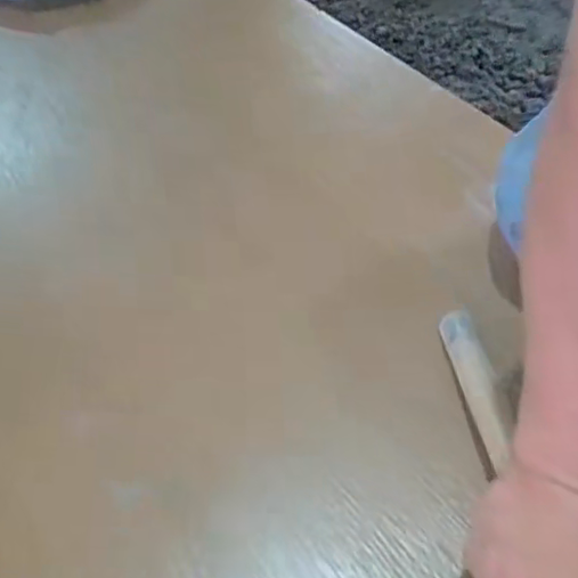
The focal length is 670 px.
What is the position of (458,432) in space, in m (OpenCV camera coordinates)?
(0.114, 0.096, 0.460)

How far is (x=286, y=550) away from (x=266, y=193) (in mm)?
312

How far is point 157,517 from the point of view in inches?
17.47

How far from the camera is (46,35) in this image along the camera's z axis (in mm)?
754

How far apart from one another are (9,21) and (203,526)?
638 mm

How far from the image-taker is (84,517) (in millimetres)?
442

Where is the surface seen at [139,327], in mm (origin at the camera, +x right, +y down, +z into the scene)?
(-117, 30, 527)

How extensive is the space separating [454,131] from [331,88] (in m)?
0.14

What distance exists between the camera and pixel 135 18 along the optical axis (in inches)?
29.26

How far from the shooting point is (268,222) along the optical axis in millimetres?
596

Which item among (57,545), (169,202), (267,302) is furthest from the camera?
(169,202)

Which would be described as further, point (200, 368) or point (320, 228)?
point (320, 228)

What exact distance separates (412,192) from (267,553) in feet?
1.08

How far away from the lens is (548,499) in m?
0.35

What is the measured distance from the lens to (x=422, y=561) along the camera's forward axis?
1.398ft

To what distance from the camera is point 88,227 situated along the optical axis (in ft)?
1.92

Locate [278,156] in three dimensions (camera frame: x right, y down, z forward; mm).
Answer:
(-10, -127, 638)

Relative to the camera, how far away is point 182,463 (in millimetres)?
462

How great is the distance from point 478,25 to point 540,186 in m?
0.60

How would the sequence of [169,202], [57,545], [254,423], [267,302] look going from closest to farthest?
[57,545]
[254,423]
[267,302]
[169,202]

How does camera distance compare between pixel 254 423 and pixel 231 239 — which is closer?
pixel 254 423

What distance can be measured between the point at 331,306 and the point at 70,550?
0.25 meters

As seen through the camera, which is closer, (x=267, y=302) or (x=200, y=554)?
(x=200, y=554)
